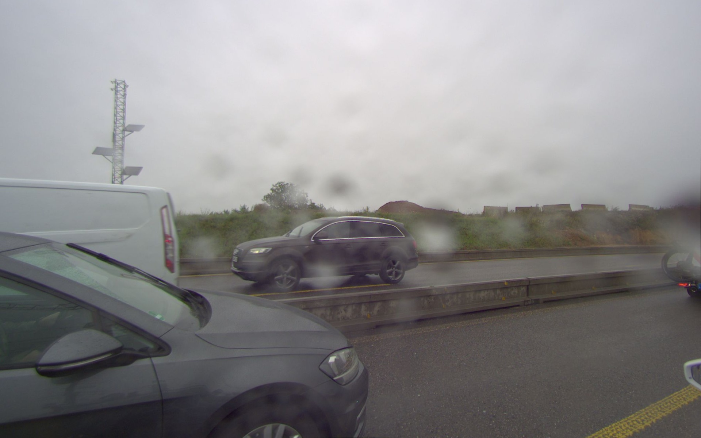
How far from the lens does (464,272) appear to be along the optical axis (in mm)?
11418

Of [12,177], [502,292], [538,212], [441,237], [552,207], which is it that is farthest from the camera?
[552,207]

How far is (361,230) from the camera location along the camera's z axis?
1052cm

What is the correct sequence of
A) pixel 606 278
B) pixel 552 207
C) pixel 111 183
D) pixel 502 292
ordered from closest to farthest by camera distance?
pixel 111 183 → pixel 502 292 → pixel 606 278 → pixel 552 207

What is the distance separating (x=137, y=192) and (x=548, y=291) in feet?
25.2

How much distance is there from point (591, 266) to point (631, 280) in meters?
0.75

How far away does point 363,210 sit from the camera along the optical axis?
2571 cm

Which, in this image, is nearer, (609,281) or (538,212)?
(609,281)

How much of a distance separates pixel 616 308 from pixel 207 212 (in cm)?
820

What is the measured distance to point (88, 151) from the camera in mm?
4334

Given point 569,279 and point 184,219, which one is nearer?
point 184,219

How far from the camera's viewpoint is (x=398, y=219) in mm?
25858

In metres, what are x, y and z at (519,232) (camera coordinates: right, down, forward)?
(13.56, 0.83, 29.35)

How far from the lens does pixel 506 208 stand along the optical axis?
1417 inches

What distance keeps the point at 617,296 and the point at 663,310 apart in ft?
2.53

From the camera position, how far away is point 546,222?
33939 millimetres

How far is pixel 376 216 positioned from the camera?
83.0 ft

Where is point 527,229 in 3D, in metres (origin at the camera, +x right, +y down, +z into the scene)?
(14.79, 0.59, 30.48)

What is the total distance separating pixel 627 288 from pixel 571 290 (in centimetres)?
102

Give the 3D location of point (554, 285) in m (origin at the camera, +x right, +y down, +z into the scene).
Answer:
(4.31, 1.32, 7.71)

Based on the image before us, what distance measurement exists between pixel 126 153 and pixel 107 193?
52 centimetres

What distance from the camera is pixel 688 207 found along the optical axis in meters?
44.1

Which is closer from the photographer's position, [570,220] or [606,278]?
[606,278]
